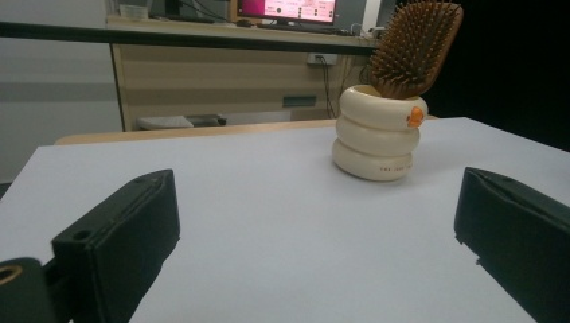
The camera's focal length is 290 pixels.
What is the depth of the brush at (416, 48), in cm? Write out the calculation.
Physical span ≈ 7.9 cm
Edges: (384, 32), (442, 61)
Apparent span = √((442 − 384)² + (61 − 32)²) = 65 px
Distance = focal length × physical span / apparent span = 290 × 7.9 / 65 = 35.2 cm
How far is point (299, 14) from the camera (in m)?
1.74
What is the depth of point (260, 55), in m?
1.47
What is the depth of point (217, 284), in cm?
19.7
